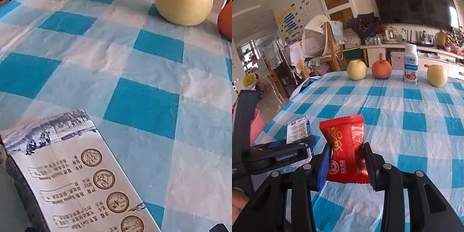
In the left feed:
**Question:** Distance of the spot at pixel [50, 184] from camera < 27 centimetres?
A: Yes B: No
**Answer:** A

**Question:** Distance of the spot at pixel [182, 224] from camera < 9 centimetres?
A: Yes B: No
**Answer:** B

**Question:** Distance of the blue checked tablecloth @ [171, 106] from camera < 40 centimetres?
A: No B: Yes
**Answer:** B

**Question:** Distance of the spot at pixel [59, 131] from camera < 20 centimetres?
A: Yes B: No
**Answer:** A

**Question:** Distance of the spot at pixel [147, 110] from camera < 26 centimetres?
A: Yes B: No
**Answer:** A

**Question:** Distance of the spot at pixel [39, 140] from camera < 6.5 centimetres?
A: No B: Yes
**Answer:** A

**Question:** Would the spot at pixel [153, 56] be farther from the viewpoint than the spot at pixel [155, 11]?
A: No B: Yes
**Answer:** A

